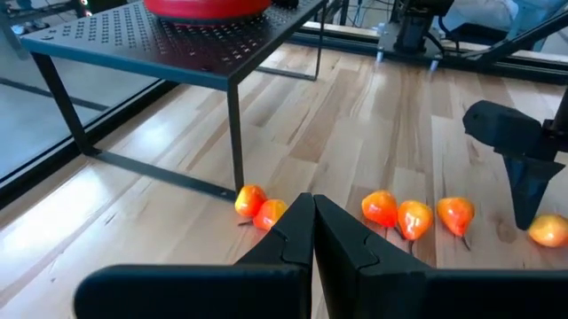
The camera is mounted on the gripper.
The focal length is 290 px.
Prompt: The spot at pixel <82, 79> or the spot at pixel <455, 291>: which one is nearer the camera?
Response: spot at pixel <455, 291>

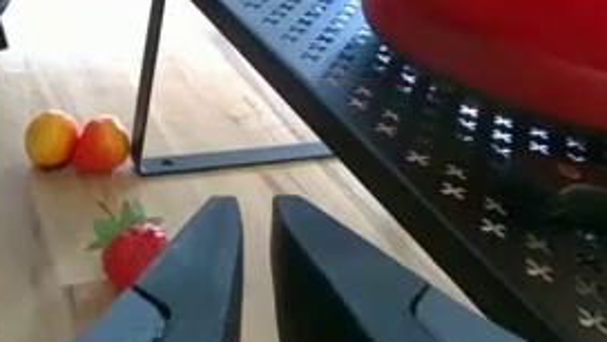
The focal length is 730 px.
Prompt: The spot at pixel <514, 137> or the spot at pixel <83, 41>: which one is nearer the camera?
Response: spot at pixel <514, 137>

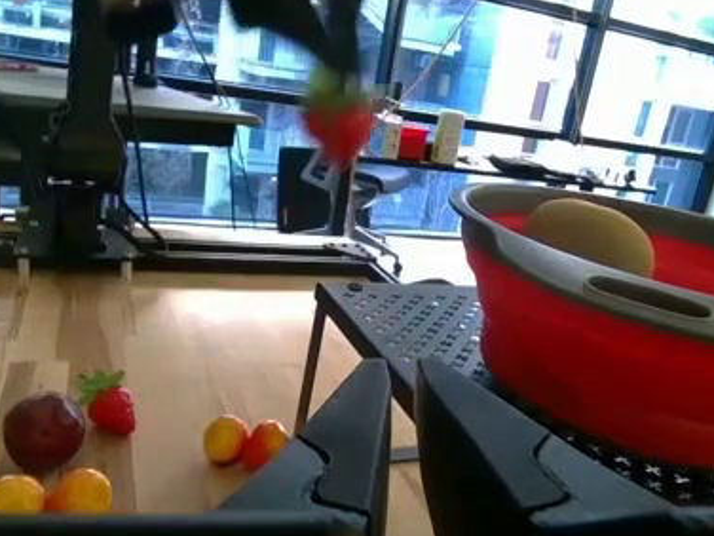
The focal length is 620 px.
Prompt: The spot at pixel <38, 268> or the spot at pixel <103, 434>: which one is nearer the camera?
Response: spot at pixel <103, 434>

